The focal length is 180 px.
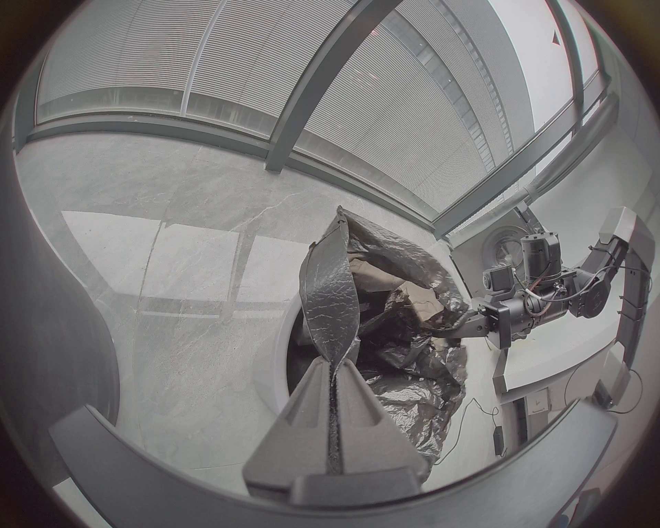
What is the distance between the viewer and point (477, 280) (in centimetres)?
124.8

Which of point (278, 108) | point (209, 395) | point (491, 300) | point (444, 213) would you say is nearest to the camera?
point (491, 300)

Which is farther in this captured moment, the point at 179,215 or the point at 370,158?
the point at 370,158

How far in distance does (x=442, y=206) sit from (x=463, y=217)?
0.216 m

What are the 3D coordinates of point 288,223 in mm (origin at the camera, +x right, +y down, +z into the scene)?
(-130, -131, 549)

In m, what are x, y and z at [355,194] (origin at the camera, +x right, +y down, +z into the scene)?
(0.138, -0.384, 0.931)

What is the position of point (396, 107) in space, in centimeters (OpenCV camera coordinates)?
(29.2, -68.7, 59.1)

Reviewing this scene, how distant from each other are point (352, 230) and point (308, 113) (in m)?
0.623

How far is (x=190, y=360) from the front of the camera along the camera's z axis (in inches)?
9.66

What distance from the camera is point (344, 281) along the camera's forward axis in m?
0.084

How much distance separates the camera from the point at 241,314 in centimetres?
34.4

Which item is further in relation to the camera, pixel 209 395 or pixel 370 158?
pixel 370 158

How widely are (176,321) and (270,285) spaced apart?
0.721 feet

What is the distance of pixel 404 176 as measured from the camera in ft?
3.190

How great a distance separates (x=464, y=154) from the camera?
0.858m

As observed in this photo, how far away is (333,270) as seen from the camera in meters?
0.089

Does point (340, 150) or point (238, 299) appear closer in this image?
point (238, 299)

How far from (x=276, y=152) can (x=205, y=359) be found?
2.237 feet

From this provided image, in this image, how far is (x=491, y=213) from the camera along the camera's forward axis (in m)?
1.272

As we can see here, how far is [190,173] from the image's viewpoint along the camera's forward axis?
0.418 meters

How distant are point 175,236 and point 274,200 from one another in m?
0.324

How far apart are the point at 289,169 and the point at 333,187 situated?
0.234 metres

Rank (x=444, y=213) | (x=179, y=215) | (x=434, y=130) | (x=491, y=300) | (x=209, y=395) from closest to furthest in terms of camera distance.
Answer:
(x=491, y=300), (x=209, y=395), (x=179, y=215), (x=434, y=130), (x=444, y=213)
